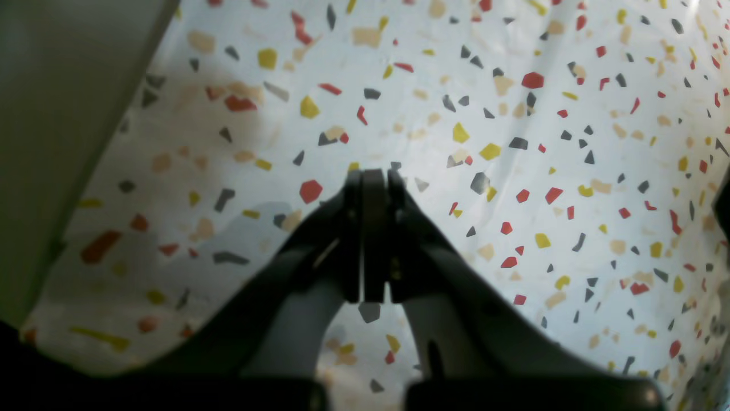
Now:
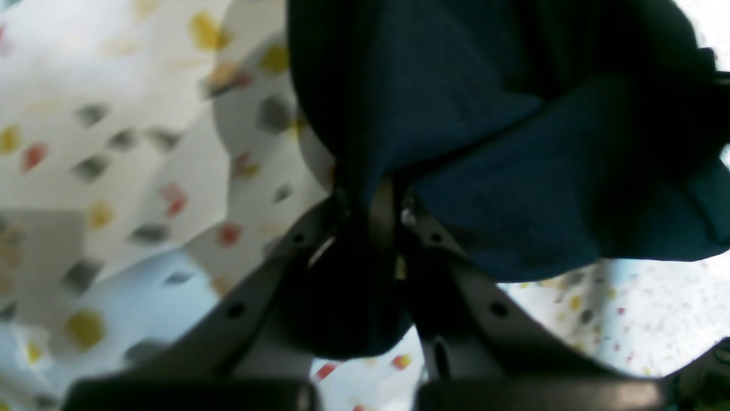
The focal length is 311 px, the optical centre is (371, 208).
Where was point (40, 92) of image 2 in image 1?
[375, 152]
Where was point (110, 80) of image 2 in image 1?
[405, 151]
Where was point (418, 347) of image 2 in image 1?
hidden
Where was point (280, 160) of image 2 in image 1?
[474, 210]
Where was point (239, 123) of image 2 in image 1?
[458, 184]
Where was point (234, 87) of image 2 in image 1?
[460, 164]
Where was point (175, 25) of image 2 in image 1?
[441, 129]
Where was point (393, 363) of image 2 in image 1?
hidden
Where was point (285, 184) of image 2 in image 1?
[473, 226]
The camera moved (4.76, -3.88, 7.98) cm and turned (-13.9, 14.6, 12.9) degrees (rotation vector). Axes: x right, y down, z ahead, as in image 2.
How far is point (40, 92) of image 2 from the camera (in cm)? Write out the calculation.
Same point in image 1: (375, 152)
Lens distortion: too large to triangulate
Depth ~ 9.7 cm
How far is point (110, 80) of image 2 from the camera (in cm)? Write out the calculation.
Same point in image 1: (405, 151)
Lens distortion: small
With the camera's turn undone = (405, 151) rotated by (13.9, -14.6, -12.9) degrees = (301, 69)
Shift in x = 301 - 110 = 191 px
Pixels from centre = 301 - 371 = -70 px
Depth = (focal length * move right - pixels from centre * move ahead) / shift = (311 * 4.76 - (-70) * 7.98) / 191 = (1480.36 - (-558.6)) / 191 = 2038.96 / 191 = 10.7 cm
